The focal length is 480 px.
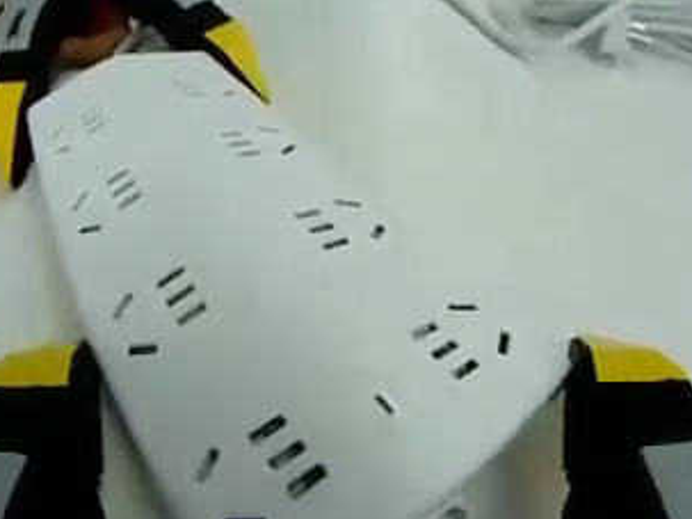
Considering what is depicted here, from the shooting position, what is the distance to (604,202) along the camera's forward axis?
0.187 m

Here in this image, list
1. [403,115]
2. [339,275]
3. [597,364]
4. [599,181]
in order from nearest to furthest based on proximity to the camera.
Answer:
[597,364] → [339,275] → [599,181] → [403,115]

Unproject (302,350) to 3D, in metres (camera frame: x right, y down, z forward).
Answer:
(-0.010, 0.021, 0.111)

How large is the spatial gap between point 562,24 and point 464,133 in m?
0.158

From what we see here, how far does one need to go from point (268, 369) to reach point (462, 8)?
324mm

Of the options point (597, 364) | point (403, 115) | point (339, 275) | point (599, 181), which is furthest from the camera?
point (403, 115)

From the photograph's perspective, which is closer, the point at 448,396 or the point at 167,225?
the point at 448,396

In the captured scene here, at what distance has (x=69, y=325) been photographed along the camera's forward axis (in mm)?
142

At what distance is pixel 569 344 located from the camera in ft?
0.371

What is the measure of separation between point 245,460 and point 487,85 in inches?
8.98

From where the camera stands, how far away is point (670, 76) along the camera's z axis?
0.903ft

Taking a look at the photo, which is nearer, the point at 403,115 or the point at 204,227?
the point at 204,227

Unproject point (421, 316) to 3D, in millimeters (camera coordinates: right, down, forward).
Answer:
(18, 14, 118)

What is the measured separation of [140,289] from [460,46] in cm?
25.0

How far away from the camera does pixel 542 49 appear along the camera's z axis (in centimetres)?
28.3

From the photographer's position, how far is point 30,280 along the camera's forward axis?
15.2 cm

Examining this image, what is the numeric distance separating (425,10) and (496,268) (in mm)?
250

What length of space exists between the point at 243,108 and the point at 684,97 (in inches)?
11.21

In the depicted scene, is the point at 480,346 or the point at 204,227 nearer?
the point at 480,346

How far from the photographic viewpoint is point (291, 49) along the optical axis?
27.1 centimetres

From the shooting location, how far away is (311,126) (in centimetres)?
21.5

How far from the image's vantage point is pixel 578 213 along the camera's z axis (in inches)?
7.14

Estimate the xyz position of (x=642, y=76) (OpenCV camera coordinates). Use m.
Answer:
(0.208, -0.114, 0.271)
